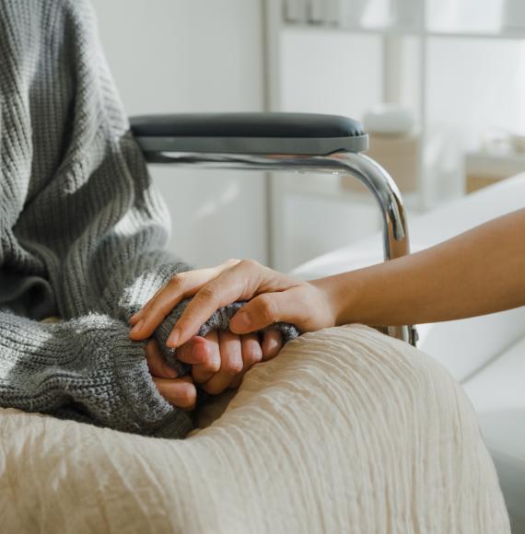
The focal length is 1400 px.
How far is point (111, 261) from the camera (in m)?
1.434
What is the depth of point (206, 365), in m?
1.208
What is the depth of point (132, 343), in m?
1.208
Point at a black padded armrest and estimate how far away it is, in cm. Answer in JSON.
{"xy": [250, 133], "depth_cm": 148.0}
